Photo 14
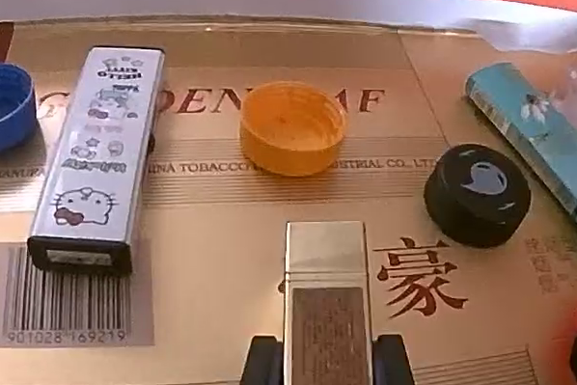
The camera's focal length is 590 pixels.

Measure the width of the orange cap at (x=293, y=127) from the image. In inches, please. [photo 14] The width of the orange cap at (x=293, y=127) is 1.2 inches.
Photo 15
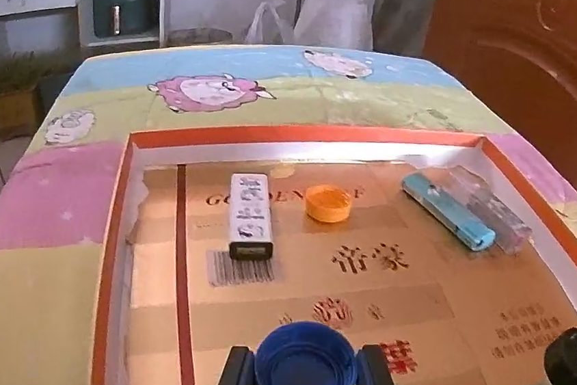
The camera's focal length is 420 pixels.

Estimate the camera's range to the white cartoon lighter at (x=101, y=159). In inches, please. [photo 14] From the look of it, the white cartoon lighter at (x=101, y=159) is 5.5 inches from the camera.
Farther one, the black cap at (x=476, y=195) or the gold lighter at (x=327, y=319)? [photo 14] Comparing how far the black cap at (x=476, y=195) and the gold lighter at (x=327, y=319) are from the camera, the farther is the black cap.
